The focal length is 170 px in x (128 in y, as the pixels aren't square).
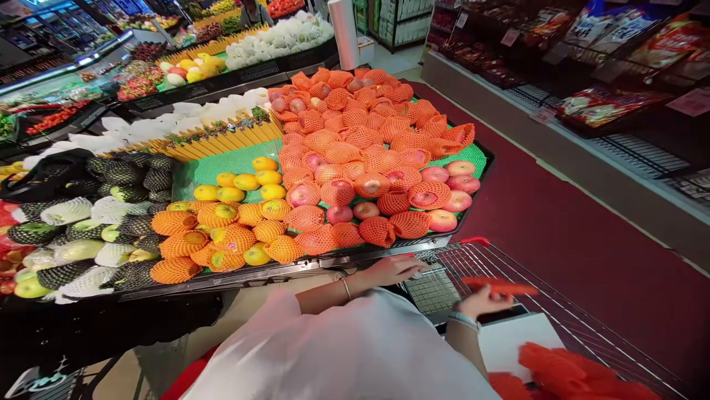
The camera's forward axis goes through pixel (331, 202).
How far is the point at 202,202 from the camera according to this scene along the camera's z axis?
0.591 metres

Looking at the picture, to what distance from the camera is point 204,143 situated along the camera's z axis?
2.326 ft

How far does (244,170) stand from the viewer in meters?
0.761

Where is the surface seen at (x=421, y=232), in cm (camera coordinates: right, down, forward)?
(22.7, 9.9, 44.1)

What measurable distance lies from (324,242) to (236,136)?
2.125 ft

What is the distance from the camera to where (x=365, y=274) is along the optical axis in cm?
38.4

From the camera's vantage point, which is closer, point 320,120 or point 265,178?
point 265,178

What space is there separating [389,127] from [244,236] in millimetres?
667

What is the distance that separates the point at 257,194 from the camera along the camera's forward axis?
2.159ft

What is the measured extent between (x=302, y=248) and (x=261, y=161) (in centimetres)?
40.9

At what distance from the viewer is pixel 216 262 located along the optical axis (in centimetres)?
49.0

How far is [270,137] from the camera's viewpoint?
0.724 meters

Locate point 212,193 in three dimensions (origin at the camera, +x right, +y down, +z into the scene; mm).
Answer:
(-409, -41, 601)

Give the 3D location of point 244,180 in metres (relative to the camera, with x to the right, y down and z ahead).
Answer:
(-0.293, -0.101, 0.591)

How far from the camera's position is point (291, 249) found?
475mm

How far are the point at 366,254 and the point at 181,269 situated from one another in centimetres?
59.0

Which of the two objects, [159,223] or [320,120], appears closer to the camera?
[159,223]

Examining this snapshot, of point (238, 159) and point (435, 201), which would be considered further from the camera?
point (238, 159)

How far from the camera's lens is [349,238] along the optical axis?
470mm

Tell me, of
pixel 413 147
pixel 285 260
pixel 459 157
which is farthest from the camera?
pixel 459 157

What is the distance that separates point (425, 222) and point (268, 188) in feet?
1.595

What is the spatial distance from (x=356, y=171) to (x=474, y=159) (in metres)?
0.432

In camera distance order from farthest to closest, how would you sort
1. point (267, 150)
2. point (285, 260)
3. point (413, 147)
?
point (267, 150)
point (413, 147)
point (285, 260)
